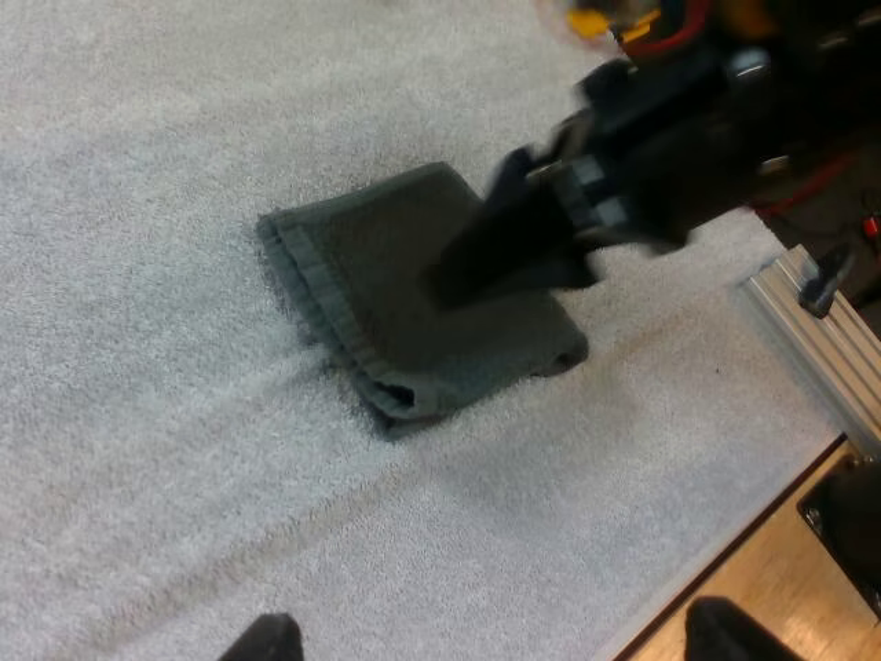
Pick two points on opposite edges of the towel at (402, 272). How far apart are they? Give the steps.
True size ~ 13.5 cm
Edge pixels: (345, 196), (492, 391)
Size in the image = sqrt((492 - 345)**2 + (391 - 196)**2) = 244 px
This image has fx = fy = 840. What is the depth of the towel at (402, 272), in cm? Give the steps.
Depth = focal length * true size / size in the image = 840 * 13.5 / 244 = 46.5 cm
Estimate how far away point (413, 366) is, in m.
0.44
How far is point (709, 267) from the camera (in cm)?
59.6
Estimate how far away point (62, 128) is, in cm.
40.4
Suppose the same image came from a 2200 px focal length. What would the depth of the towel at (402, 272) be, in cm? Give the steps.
Depth = focal length * true size / size in the image = 2200 * 13.5 / 244 = 121.7 cm
